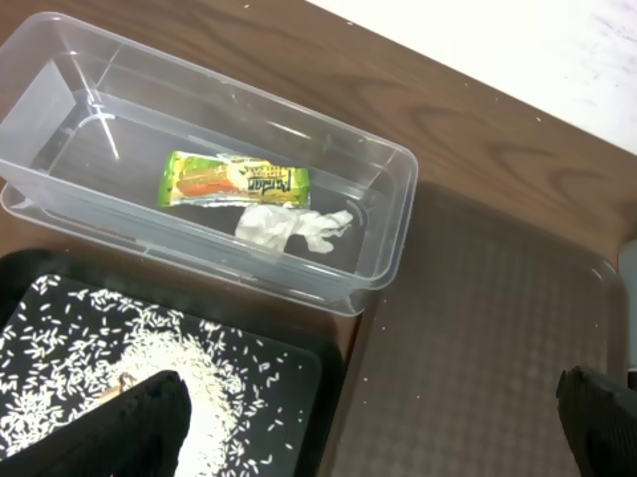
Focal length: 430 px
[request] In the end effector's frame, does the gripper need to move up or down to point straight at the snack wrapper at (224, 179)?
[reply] down
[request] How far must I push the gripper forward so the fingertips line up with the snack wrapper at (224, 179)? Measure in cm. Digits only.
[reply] 32.1
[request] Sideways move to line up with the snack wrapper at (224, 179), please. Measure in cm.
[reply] 13.8 left
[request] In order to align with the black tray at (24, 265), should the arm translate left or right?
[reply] left
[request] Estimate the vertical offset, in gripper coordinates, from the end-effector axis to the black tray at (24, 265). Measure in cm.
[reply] 9.9 down
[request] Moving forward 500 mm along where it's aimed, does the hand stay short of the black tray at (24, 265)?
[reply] Nope
